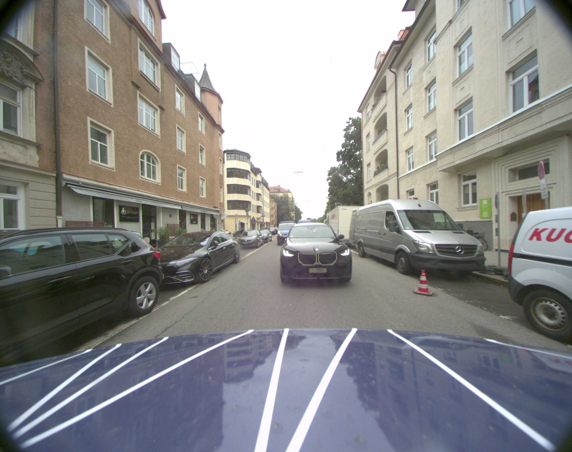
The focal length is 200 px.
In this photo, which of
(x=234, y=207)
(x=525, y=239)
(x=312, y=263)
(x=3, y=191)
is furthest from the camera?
(x=234, y=207)

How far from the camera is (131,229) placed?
11870 millimetres

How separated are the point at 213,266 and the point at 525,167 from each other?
13.2m

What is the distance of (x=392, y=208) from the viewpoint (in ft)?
23.8

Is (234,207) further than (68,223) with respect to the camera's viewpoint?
Yes

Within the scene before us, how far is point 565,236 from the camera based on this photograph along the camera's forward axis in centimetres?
256

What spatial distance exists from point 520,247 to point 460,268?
273cm

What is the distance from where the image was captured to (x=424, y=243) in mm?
5568

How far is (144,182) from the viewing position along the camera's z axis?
1292 centimetres

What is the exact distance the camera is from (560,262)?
2.54 m

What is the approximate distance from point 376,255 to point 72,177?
1337cm

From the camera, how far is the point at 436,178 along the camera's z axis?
13.8 metres

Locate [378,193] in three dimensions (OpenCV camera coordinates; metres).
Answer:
(11.17, -4.23, 24.46)

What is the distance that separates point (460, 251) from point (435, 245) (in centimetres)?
58

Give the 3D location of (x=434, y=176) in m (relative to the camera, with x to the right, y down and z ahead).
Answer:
(10.32, -3.64, 14.09)

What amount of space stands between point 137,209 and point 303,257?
40.2ft

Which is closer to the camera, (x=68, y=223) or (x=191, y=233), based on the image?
(x=68, y=223)

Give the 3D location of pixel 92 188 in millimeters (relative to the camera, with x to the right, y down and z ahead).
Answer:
(-9305, -1909, 9581)

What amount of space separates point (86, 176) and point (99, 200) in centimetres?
309

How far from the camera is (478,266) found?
5217 mm

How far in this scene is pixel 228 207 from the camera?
4013 centimetres

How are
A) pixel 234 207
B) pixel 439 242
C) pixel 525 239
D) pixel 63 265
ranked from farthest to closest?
pixel 234 207
pixel 439 242
pixel 525 239
pixel 63 265

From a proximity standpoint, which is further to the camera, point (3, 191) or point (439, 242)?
point (3, 191)
